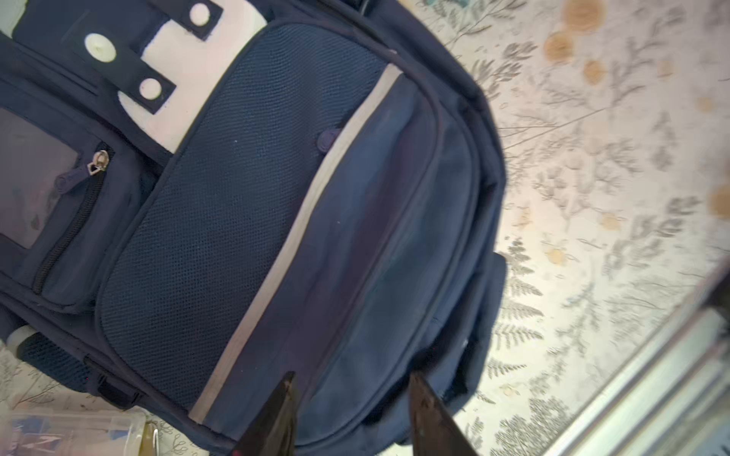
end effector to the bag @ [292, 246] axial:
8.1 centimetres.
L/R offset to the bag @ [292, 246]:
Left 3.7 centimetres.
